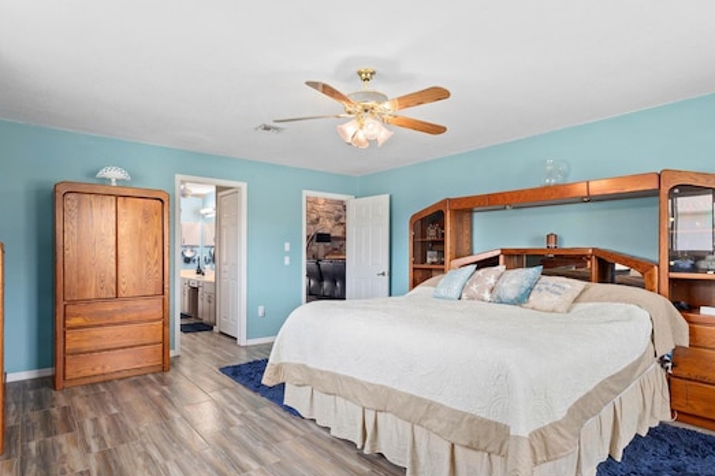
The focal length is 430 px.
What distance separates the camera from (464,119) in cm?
384

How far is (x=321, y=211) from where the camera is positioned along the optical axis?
8.57 m

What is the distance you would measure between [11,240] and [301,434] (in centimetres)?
329

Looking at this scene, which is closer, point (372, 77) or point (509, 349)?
point (509, 349)

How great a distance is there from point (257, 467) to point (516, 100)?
3.13 meters

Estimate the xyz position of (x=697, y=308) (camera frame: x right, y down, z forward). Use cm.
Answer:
(256, 53, 322)

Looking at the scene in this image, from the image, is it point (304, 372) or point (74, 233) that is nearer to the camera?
point (304, 372)

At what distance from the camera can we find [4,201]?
393 cm

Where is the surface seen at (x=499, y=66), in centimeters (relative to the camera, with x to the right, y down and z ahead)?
(91, -109, 278)

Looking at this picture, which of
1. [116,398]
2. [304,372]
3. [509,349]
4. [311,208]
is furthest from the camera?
[311,208]

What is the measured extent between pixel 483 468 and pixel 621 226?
2.77 m

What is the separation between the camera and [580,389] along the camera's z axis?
2030 millimetres

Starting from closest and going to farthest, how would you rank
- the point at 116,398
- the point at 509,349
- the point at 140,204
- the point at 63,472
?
the point at 509,349
the point at 63,472
the point at 116,398
the point at 140,204

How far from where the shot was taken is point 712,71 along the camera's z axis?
2.87 m

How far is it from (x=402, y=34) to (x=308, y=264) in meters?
5.54

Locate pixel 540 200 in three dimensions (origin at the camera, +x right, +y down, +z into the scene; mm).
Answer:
(1671, -339, 3936)

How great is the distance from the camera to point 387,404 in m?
2.35

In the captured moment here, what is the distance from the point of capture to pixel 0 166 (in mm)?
3915

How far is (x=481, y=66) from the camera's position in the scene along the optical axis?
2777 mm

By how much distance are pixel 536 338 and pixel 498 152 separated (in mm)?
2999

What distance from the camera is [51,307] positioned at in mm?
4111

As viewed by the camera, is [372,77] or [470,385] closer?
[470,385]

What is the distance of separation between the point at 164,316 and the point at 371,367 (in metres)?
2.66
